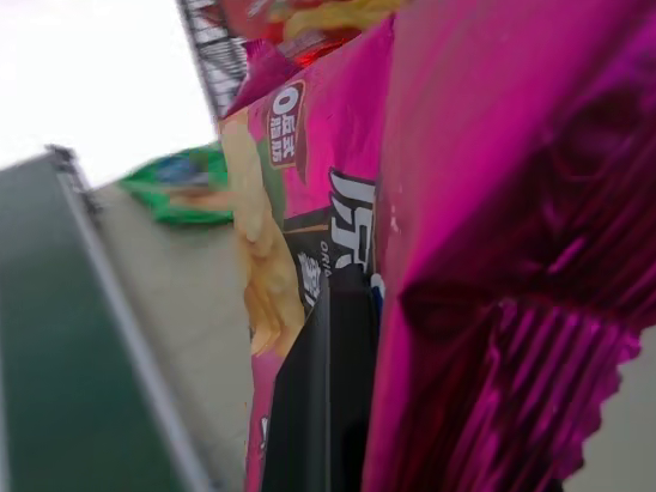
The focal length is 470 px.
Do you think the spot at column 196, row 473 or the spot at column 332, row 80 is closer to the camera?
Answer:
The nearer one is the spot at column 332, row 80.
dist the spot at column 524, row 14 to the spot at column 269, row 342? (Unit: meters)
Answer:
0.108 meters
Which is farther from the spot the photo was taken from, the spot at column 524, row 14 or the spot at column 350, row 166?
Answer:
The more distant is the spot at column 350, row 166.
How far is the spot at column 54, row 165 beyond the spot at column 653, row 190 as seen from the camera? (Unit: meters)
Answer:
That's about 0.513 meters.
